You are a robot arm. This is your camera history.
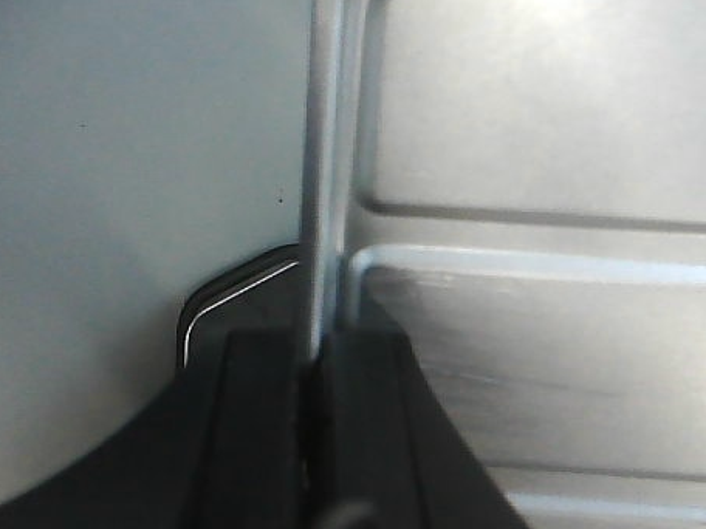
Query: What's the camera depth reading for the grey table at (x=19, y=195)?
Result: 88.6 centimetres.
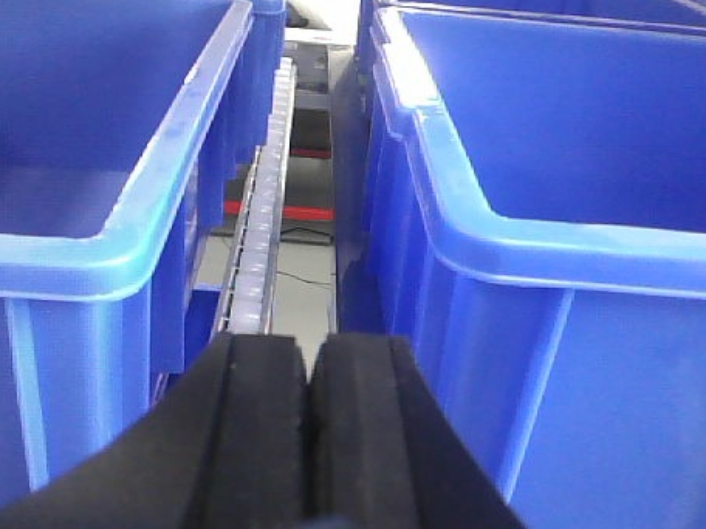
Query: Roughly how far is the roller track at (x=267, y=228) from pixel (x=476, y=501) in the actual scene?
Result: 58.1 centimetres.
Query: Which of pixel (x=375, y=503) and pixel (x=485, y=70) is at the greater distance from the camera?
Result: Pixel (x=485, y=70).
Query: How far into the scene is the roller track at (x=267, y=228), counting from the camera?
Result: 65.3 centimetres.
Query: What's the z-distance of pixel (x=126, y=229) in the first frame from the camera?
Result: 89.6 centimetres.
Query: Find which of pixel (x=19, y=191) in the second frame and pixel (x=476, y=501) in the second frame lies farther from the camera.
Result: Pixel (x=19, y=191) in the second frame.
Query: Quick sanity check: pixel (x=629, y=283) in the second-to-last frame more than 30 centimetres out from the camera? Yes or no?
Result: No.
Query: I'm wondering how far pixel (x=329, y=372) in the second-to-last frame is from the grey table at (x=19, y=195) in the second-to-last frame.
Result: 88.7 centimetres.
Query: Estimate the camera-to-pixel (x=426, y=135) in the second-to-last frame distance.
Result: 12.3 centimetres.
